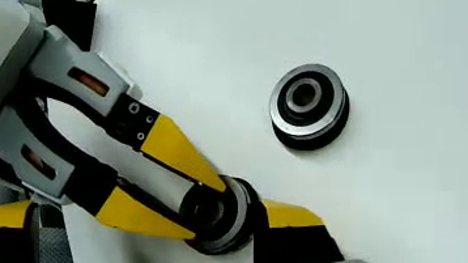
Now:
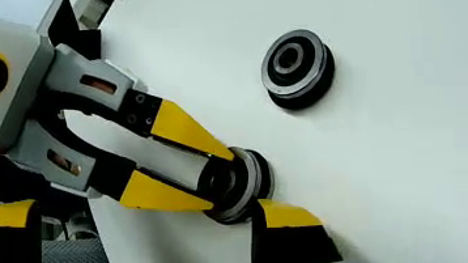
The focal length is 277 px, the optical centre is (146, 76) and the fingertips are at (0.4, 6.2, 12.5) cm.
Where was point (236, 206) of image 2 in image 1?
[222, 239]
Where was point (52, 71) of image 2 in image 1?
[39, 55]
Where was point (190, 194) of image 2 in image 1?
[171, 220]
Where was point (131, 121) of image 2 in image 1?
[120, 130]
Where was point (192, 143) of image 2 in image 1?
[183, 168]
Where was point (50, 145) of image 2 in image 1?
[26, 140]
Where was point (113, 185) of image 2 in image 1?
[90, 198]
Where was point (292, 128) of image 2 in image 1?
[292, 168]
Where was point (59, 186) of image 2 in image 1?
[31, 186]
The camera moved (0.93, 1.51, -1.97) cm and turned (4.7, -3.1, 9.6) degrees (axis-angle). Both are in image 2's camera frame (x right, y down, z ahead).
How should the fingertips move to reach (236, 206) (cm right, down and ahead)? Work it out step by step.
Same point in image 1: (222, 239)
Lens distortion: too large to triangulate
Depth by eye ≈ 12.1 cm
Right of the camera ≈ 4.4 cm
Down from the camera ≈ 6.4 cm
From the fingertips = (right, down, depth) - fingertips = (4.4, 6.4, 12.1) - (0.4, 6.2, 12.5) = (4.0, 0.2, -0.4) cm
Would the fingertips close on that exact spot? maybe
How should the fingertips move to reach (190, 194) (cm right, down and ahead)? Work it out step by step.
Same point in image 1: (171, 220)
Lens distortion: too large to triangulate
Depth by eye ≈ 13.1 cm
Right of the camera ≈ 2.2 cm
Down from the camera ≈ 6.0 cm
From the fingertips = (right, down, depth) - fingertips = (2.2, 6.0, 13.1) - (0.4, 6.2, 12.5) = (1.8, -0.2, 0.6) cm
Would the fingertips close on that exact spot? maybe
